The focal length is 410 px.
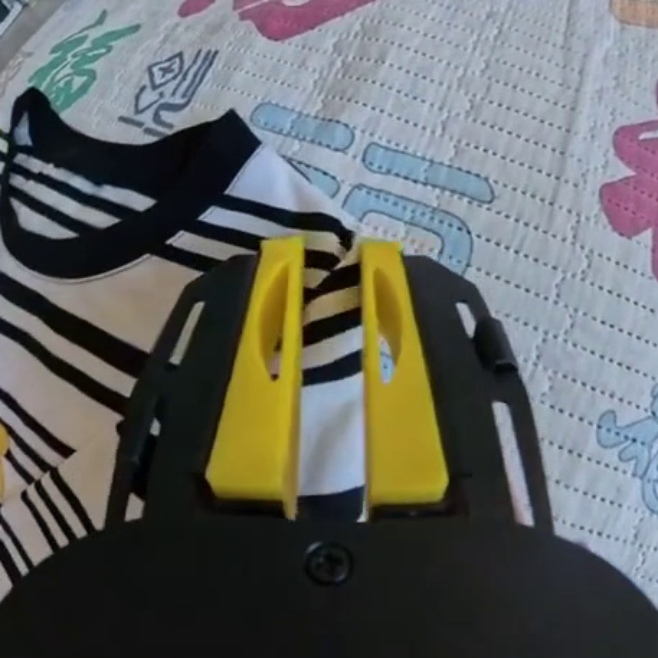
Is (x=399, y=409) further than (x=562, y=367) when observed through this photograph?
No

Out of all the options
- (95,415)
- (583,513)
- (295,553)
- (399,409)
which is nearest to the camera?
(295,553)

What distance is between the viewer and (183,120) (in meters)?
0.195

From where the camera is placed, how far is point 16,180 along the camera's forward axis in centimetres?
21.8

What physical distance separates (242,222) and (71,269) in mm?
104

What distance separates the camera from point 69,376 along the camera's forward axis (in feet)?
0.605

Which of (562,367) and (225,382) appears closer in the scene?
(225,382)

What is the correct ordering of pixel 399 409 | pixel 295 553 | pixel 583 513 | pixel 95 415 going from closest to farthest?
pixel 295 553 < pixel 399 409 < pixel 583 513 < pixel 95 415

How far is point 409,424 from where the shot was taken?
2.85 inches

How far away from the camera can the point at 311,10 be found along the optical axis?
192 millimetres

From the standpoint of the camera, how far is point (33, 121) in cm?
21.7

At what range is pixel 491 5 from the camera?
0.565 ft

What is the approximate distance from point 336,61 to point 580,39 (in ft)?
0.467

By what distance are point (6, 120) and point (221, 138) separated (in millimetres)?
233

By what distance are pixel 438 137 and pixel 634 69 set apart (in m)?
0.129

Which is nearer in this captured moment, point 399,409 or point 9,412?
point 399,409

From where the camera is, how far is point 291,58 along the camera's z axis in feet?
0.618

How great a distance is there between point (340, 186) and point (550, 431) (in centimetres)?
13.6

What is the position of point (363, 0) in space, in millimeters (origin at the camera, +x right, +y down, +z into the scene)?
(21, -190, 187)

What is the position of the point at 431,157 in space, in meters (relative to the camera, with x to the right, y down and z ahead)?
(0.047, -0.076, 0.168)

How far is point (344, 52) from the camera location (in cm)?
18.3

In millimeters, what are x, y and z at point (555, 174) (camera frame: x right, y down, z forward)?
(103, -66, 157)

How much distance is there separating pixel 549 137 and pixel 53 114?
0.310m
